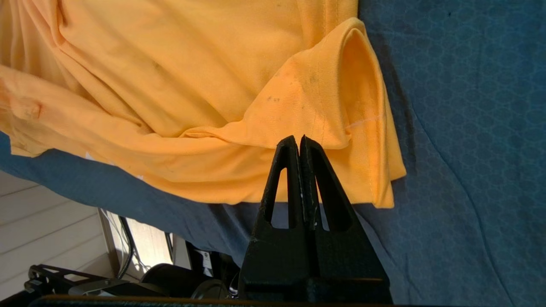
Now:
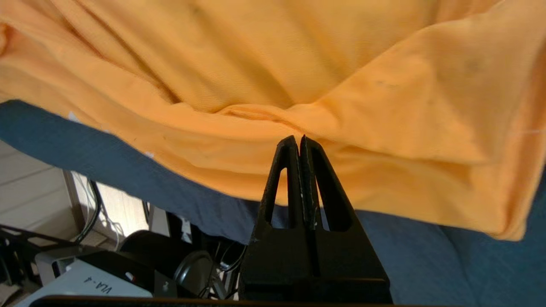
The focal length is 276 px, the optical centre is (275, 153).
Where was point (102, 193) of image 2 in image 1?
[134, 236]
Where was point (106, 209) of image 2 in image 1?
[138, 252]
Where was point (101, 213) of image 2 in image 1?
[134, 257]
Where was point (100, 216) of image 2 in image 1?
[133, 260]
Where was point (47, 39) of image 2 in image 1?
[68, 99]
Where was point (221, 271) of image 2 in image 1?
[230, 296]
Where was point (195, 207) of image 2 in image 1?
[184, 222]
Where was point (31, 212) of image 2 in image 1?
[74, 258]
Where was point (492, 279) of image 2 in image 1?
[409, 253]
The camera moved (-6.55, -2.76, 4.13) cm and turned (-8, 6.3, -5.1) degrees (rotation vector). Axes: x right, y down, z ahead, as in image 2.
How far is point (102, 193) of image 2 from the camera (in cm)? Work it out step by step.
Same point in image 1: (134, 236)
Lens distortion: small
Without the rotation = (134, 236) rotated by (8, -6.3, 5.1) degrees = (93, 185)
Disparity in x = 93 − 102 = -9 px, too small to triangulate
Estimated depth ≈ 125.0 cm
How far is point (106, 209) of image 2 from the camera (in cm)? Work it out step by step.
Same point in image 1: (138, 252)
Lens distortion: small
Without the rotation = (138, 252) rotated by (8, -6.3, 5.1) degrees = (97, 201)
Disparity in x = 97 − 106 = -9 px, too small to triangulate
Estimated depth ≈ 128.8 cm
